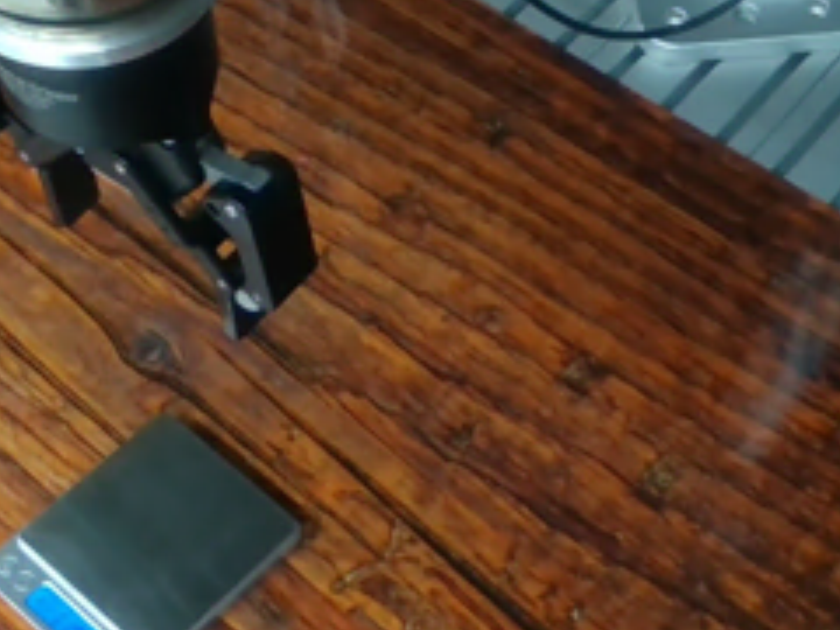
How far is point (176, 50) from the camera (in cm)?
51.2
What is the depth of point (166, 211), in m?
0.567
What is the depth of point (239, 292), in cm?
60.1
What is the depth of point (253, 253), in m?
0.555
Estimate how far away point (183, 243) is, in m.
0.575
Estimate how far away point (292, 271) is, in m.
0.581
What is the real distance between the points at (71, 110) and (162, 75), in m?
0.031
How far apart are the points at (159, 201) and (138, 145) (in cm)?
2.1
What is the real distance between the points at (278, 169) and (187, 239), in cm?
5.0
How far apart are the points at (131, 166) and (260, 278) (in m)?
0.058
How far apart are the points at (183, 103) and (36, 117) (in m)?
0.048
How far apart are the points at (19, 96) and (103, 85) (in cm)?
3.5
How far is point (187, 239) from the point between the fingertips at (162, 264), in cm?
7.8
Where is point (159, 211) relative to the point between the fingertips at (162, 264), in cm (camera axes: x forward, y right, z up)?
-7.8, 1.3, 1.1
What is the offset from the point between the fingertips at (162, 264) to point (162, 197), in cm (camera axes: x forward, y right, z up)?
-8.1, 1.5, 1.6
